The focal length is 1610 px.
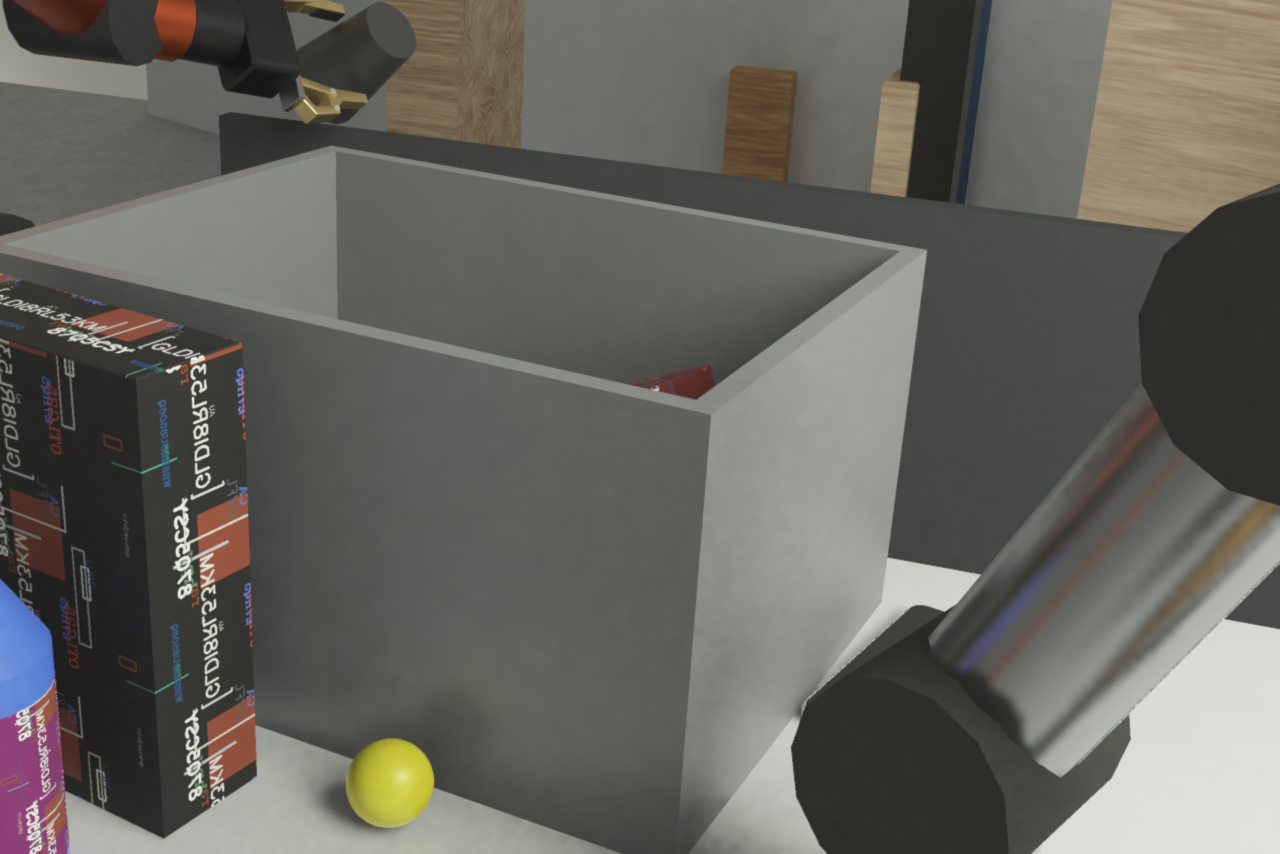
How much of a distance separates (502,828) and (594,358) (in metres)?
0.342

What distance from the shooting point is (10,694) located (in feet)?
2.063

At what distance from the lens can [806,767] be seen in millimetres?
599

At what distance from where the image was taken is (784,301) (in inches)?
36.53

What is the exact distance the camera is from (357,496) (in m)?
0.734

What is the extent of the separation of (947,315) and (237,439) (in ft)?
2.497

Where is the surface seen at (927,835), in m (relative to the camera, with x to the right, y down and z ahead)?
(0.102, 0.144, 0.570)

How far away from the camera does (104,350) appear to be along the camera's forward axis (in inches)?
26.26

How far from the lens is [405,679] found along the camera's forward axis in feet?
2.481

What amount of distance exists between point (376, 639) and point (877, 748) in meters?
0.277

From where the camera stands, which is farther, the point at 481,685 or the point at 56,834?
the point at 481,685

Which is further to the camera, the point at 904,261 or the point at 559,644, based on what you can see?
the point at 904,261

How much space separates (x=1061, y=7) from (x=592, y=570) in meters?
3.063

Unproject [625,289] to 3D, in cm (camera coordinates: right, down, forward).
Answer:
(-0.9, -8.3, 97.1)

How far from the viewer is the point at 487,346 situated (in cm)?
102.9

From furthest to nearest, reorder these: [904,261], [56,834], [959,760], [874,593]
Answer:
[874,593]
[904,261]
[56,834]
[959,760]

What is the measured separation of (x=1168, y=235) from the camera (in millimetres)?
1252

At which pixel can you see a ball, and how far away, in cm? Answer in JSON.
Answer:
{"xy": [389, 783], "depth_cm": 71.8}
